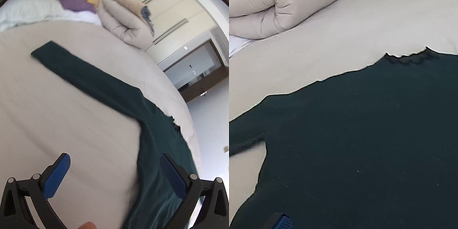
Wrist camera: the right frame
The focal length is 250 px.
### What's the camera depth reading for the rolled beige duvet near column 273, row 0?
Approx. 1236 millimeters.

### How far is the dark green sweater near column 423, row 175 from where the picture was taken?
Approx. 309 millimeters.

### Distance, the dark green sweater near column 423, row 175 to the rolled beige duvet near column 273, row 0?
Approx. 1268 millimeters.

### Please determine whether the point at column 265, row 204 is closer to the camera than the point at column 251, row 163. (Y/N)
Y.

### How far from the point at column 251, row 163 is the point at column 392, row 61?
Approx. 407 millimeters.

